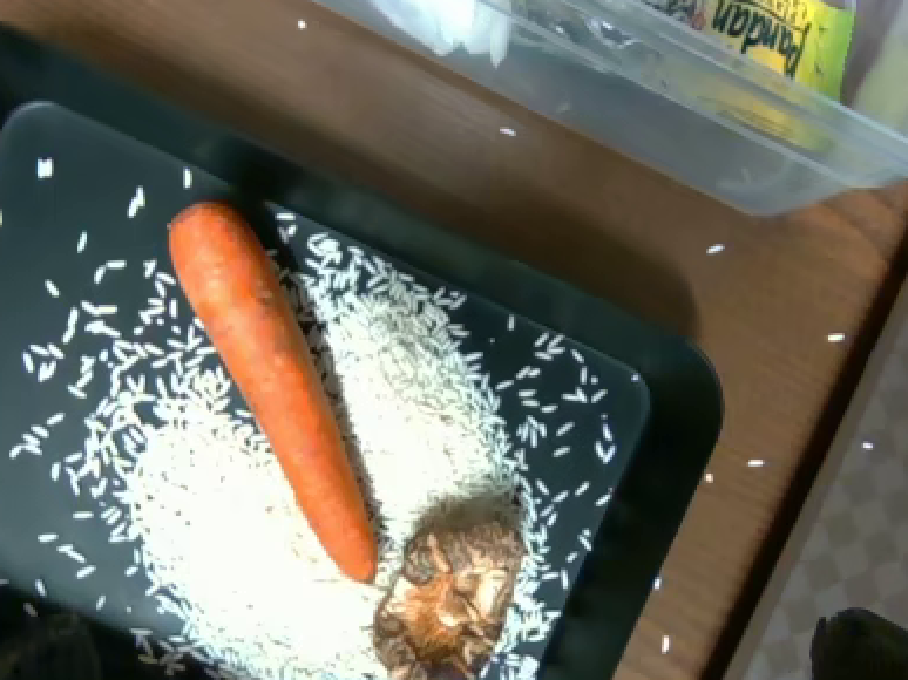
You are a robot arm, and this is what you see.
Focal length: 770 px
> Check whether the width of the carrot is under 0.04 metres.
yes
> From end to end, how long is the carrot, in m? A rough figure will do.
0.13
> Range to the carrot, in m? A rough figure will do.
0.24
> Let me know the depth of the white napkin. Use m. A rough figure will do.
0.24
